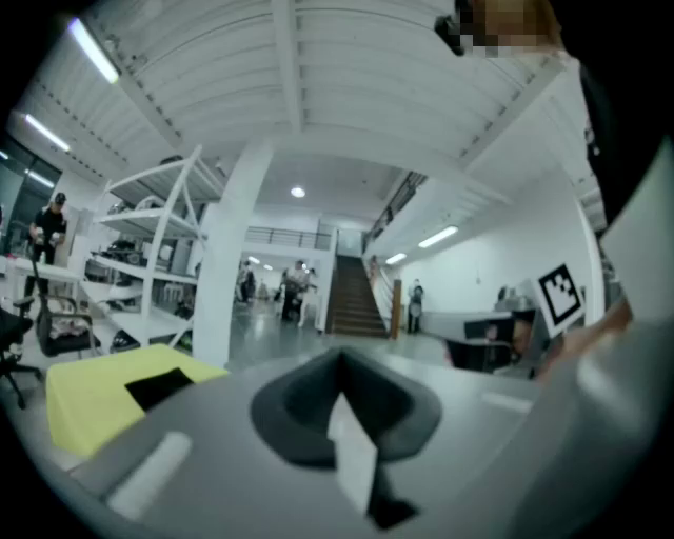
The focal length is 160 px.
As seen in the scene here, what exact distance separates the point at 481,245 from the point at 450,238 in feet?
3.402

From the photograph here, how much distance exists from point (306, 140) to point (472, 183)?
2165 mm

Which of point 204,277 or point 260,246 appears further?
point 260,246

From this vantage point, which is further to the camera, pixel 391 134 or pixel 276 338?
pixel 276 338

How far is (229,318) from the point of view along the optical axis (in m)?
1.232

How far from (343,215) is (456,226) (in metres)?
5.843

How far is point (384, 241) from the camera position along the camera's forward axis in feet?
14.863

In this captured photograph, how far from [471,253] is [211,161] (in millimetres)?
8585

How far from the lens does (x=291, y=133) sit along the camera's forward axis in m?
1.390

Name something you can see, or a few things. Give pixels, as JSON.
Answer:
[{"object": "bag", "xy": [158, 388]}, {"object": "yellow cloth", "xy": [88, 400]}]

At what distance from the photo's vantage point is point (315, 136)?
141.0 centimetres

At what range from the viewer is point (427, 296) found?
409.2 cm

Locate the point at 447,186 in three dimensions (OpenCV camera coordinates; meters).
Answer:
(1.618, -1.239, 1.940)

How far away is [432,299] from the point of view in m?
3.848

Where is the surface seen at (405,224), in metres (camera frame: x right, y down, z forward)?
(1.479, -0.988, 3.255)

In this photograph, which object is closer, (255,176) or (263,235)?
(255,176)

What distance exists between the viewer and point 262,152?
1.355 metres

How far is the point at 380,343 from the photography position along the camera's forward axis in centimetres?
268.1
